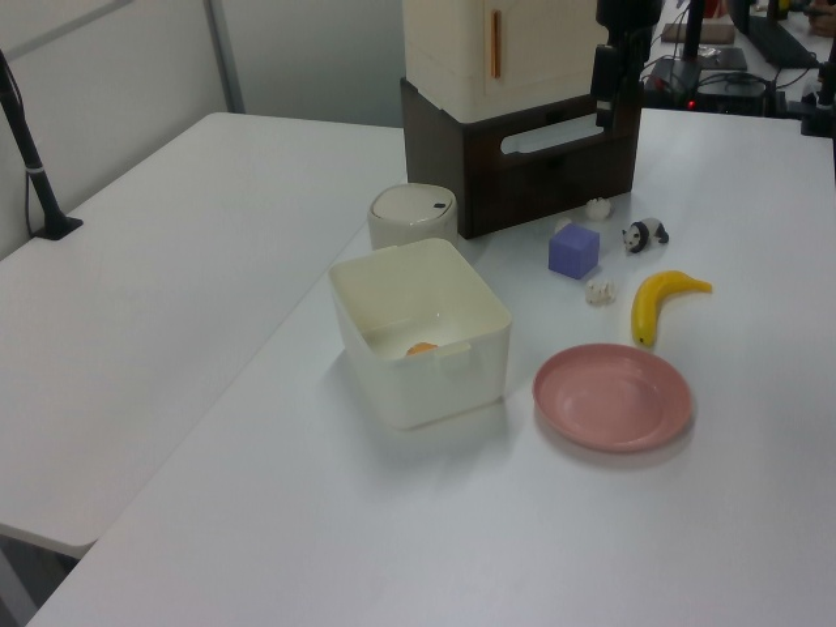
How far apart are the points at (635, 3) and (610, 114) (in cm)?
12.9
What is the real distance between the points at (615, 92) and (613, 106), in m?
0.019
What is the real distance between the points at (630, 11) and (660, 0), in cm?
4.1
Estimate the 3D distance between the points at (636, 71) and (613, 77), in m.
0.117
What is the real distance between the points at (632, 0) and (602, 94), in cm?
10.6
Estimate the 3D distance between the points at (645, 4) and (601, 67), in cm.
8.2
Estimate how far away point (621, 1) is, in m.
0.907
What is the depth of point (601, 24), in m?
0.938
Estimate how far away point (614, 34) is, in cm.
93.0
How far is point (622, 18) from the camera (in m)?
0.917
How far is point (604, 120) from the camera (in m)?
0.974
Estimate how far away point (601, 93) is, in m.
0.938
